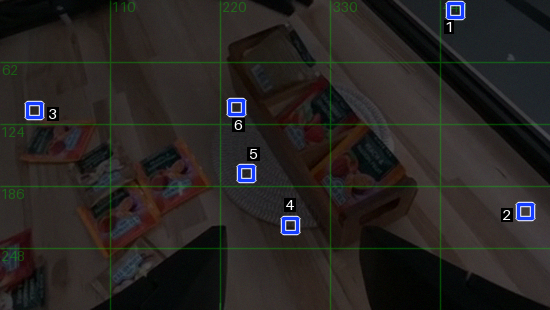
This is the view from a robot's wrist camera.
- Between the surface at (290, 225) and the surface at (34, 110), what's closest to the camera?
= surface at (290, 225)
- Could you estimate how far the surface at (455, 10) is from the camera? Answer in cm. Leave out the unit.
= 189.8
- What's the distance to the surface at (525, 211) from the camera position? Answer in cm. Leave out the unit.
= 36.8
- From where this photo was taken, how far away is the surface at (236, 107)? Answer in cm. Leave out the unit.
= 46.9
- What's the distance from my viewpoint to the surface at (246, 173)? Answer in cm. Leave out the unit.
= 41.1
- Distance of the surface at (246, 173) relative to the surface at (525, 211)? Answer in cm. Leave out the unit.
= 27.2
